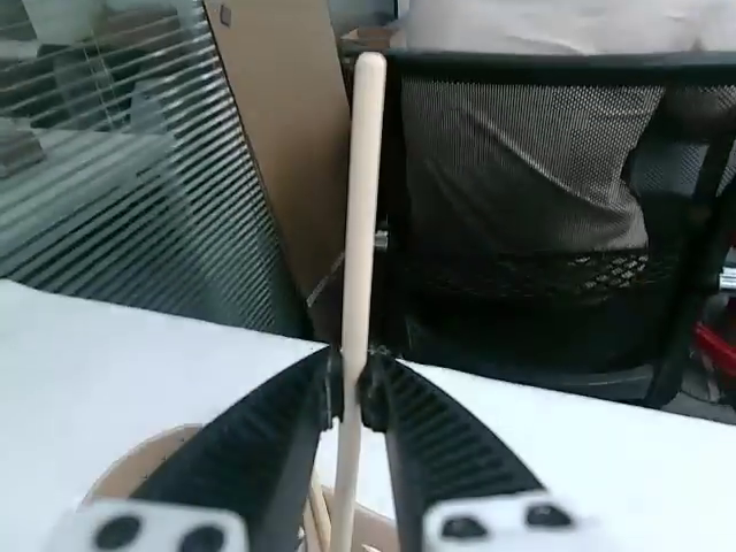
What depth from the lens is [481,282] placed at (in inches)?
29.70

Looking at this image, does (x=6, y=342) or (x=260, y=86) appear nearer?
(x=6, y=342)

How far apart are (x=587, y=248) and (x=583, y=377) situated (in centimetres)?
18.7

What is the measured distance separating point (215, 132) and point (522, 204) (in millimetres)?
643

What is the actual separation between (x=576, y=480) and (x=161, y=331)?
426 millimetres

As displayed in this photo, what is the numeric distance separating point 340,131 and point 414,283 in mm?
635

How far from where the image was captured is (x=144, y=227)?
90.4cm

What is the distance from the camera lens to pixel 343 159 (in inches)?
51.14

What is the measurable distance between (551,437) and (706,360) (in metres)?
1.152

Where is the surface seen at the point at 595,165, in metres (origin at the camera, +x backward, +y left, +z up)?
(-0.605, -0.250, 0.129)

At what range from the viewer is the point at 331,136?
125.3 centimetres

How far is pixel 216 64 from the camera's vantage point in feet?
3.251

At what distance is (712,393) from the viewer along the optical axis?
1265 mm

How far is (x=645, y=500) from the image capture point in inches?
14.45

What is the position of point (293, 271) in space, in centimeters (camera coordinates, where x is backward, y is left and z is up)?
(-118.1, 19.7, 1.0)

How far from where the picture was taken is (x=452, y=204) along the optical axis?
692mm

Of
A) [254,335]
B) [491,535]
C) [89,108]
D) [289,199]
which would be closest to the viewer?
[491,535]

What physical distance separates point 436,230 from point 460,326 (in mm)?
160

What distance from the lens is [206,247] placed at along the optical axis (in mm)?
1020

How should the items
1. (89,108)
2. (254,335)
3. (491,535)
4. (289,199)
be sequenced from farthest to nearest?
(289,199), (89,108), (254,335), (491,535)

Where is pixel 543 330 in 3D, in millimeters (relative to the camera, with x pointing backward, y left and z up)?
(-758, -238, -79)

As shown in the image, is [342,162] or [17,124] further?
[342,162]

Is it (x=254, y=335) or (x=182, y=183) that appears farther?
(x=182, y=183)
